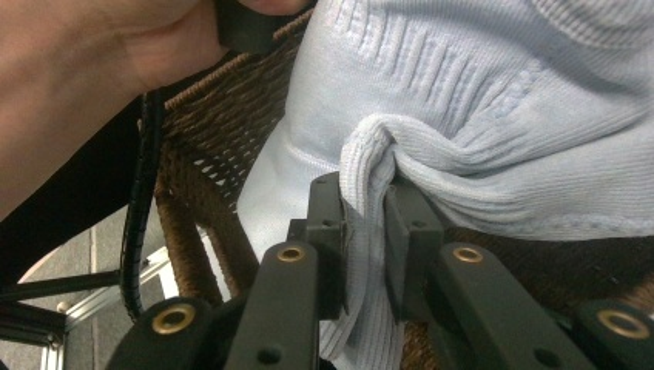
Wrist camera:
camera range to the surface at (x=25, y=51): 9.6 cm
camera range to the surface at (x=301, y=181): 12.5 cm
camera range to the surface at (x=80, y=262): 129.9 cm
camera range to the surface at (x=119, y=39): 10.9 cm
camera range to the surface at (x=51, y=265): 134.4 cm
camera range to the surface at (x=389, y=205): 8.9 cm
